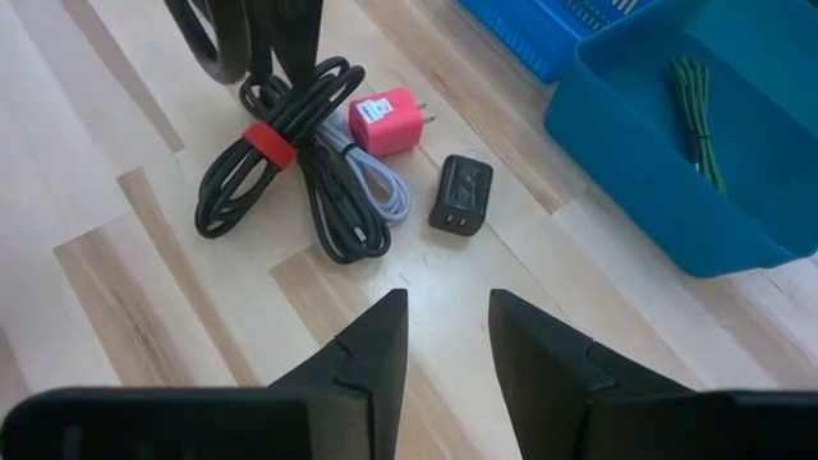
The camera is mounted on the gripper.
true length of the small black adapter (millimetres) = 47
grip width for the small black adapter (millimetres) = 30
